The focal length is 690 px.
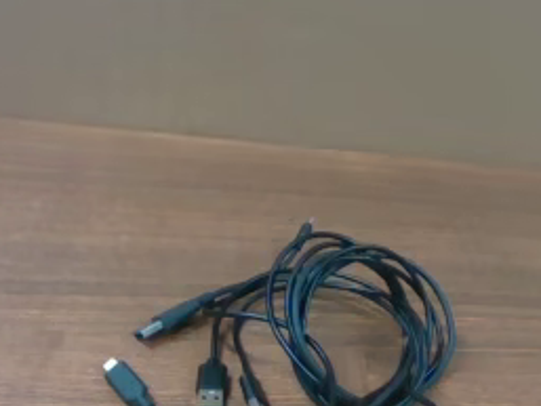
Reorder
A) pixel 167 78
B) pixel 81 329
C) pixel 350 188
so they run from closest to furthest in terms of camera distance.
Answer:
pixel 81 329 < pixel 350 188 < pixel 167 78

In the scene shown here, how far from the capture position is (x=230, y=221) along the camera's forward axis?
494 mm

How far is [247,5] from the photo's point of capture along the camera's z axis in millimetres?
573

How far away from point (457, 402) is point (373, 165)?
0.29m

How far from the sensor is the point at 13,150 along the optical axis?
1.841ft

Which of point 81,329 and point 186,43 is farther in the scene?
point 186,43

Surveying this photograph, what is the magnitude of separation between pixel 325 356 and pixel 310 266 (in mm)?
49

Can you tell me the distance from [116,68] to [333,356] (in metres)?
0.34

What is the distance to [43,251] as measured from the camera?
0.44 meters

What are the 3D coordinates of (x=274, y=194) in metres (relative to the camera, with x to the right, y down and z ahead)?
(0.005, -0.006, 0.537)

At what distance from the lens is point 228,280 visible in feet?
1.41

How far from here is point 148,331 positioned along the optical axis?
1.221 feet

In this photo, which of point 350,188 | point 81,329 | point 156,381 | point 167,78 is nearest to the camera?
point 156,381

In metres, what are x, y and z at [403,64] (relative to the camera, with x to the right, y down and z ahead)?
(0.117, -0.122, 0.594)

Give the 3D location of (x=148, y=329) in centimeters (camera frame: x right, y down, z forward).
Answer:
(-6.4, 6.8, 37.3)

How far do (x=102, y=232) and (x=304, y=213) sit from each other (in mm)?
144

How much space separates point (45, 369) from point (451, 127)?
0.42 m

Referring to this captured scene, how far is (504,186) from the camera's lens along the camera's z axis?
0.59m

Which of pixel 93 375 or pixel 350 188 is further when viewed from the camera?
pixel 350 188

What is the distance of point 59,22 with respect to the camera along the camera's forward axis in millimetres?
584

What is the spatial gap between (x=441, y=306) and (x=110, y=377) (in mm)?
204

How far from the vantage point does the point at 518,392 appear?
358mm

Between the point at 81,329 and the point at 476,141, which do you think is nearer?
the point at 81,329
